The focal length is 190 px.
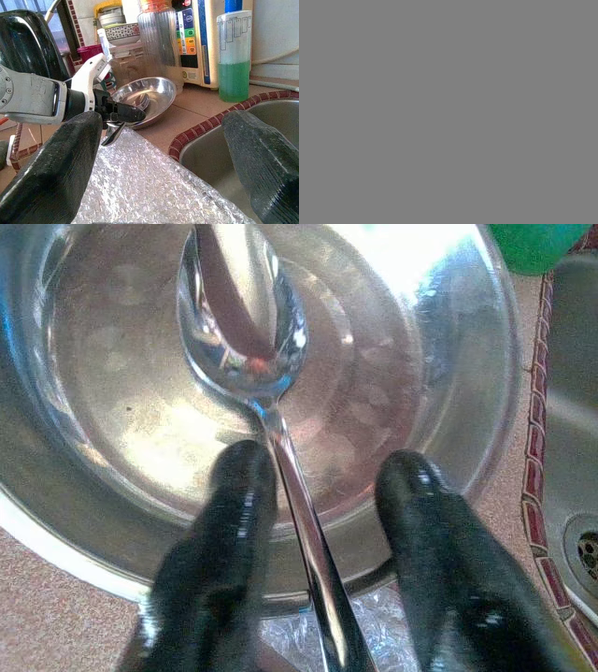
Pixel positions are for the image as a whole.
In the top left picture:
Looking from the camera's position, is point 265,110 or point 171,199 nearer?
point 171,199

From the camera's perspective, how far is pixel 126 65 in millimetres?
497

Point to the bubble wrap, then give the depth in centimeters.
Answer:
(154, 191), 19.1 centimeters

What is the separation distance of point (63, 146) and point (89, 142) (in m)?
0.015

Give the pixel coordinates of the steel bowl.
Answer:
(151, 101)

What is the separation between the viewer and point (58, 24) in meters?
0.830

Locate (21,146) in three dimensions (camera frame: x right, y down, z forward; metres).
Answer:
(-0.271, 0.079, 0.393)

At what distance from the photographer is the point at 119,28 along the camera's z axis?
480 mm

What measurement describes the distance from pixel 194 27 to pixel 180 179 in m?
0.346

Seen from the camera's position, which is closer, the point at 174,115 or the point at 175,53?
the point at 174,115

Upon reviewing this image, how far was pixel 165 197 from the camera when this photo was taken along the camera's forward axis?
0.595 feet

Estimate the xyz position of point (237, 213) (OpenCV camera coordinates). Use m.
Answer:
(0.072, 0.085, 0.150)

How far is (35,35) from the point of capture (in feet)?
1.308

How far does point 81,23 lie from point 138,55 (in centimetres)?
50.3

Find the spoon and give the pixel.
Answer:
(112, 132)

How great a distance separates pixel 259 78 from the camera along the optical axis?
0.490 meters

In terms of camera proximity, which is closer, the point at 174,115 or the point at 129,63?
the point at 174,115

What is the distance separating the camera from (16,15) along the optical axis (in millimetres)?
393

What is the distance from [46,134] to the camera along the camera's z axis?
427mm

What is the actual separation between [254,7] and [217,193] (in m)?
0.488
